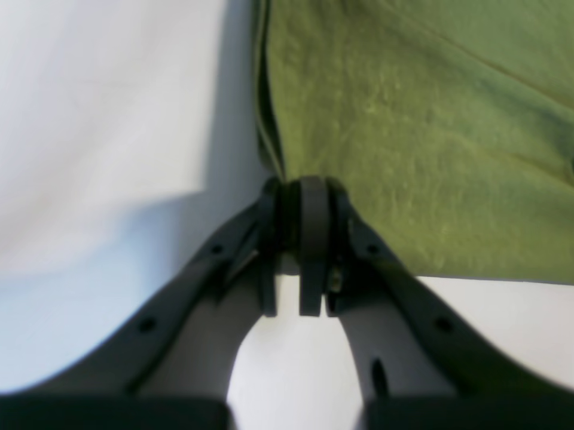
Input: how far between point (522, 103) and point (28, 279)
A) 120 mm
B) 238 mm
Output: B
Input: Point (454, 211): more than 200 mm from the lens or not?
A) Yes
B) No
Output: B
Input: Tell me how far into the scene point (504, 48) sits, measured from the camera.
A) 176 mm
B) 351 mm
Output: A
